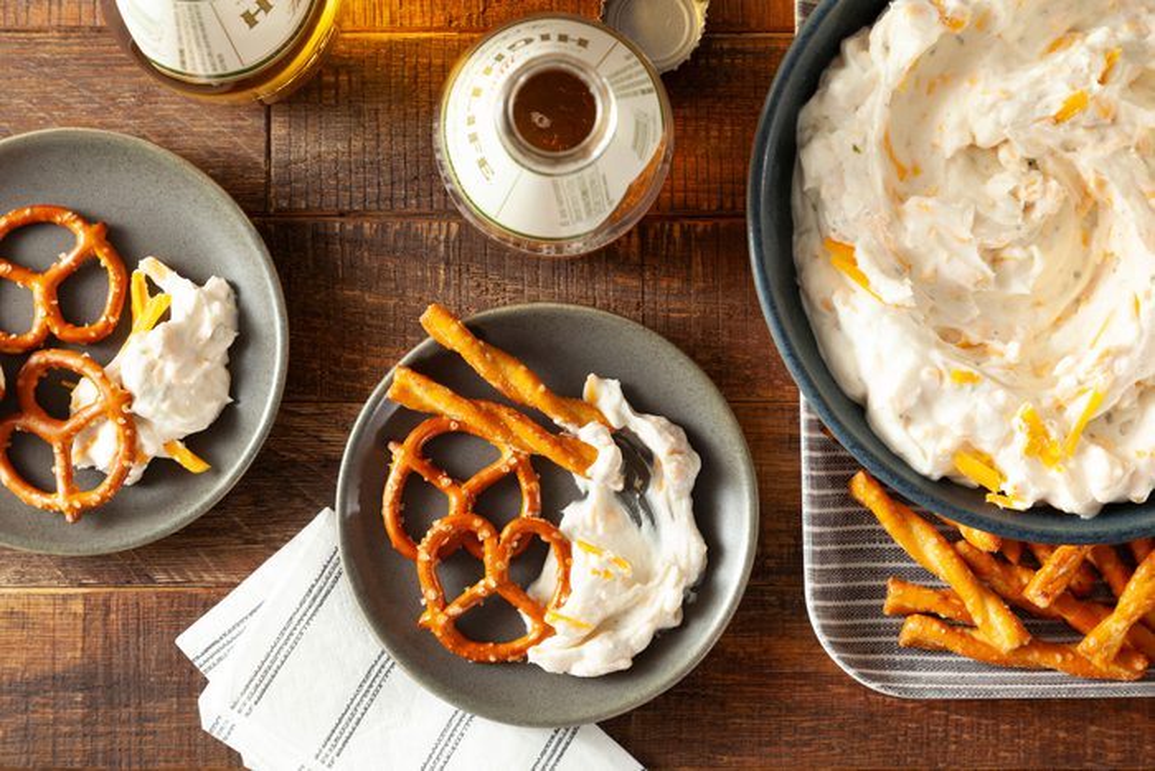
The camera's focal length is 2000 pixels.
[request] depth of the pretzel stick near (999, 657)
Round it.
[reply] I'd estimate 29 inches.
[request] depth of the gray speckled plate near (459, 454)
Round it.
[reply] I'd estimate 29 inches.
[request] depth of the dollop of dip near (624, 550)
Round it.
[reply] I'd estimate 29 inches.
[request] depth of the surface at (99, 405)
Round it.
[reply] I'd estimate 28 inches.
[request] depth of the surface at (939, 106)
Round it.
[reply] I'd estimate 26 inches.
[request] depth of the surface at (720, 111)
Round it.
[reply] I'd estimate 30 inches.
